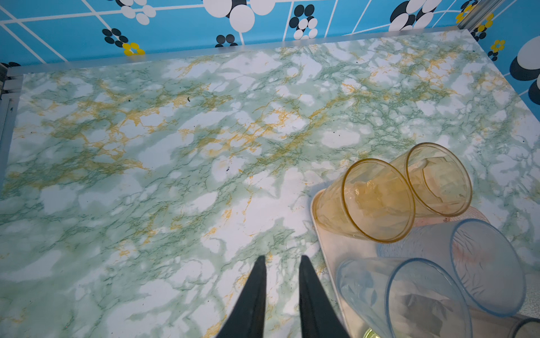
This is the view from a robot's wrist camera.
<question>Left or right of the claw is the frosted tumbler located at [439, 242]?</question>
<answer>right</answer>
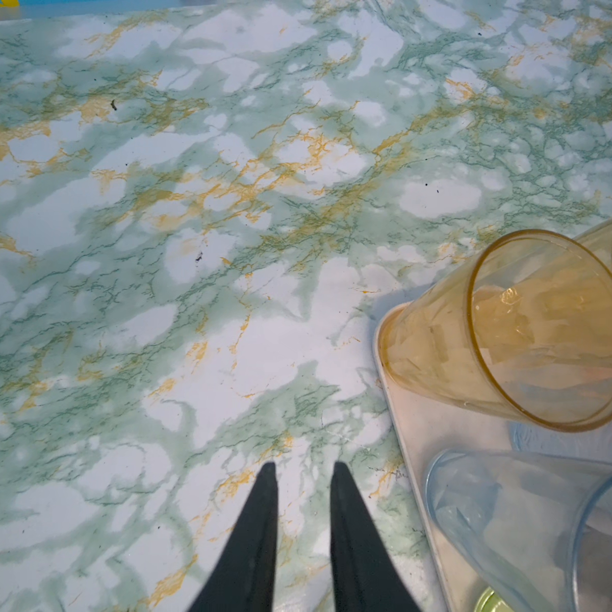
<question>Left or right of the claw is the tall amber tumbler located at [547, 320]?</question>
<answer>right</answer>
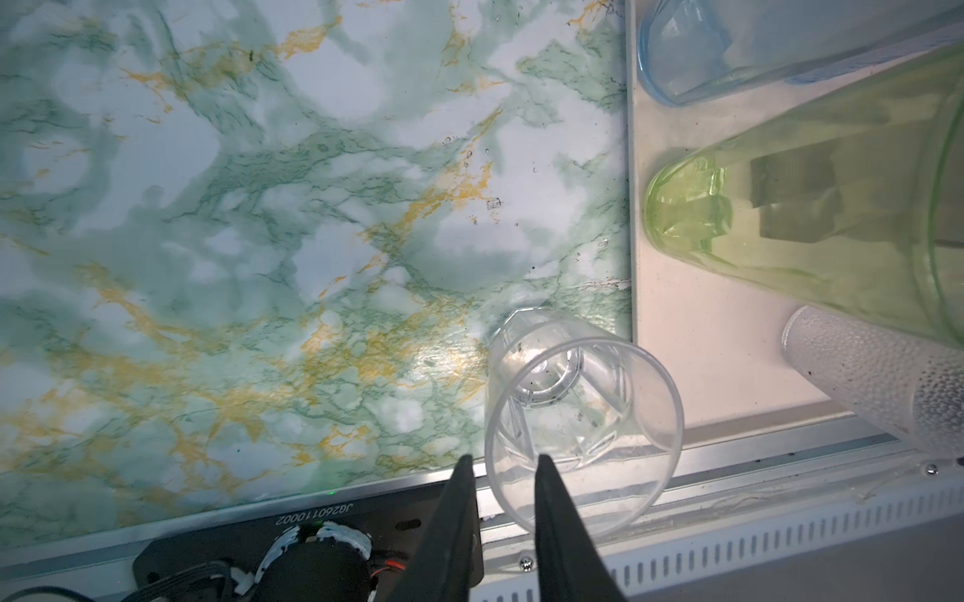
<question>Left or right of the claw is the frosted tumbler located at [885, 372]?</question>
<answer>right</answer>
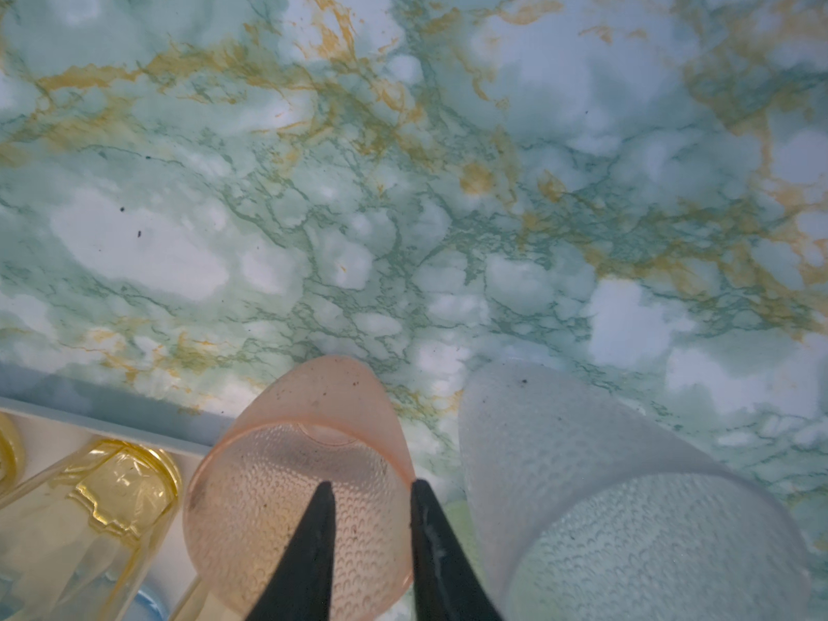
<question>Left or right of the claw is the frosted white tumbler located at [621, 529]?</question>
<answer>right</answer>
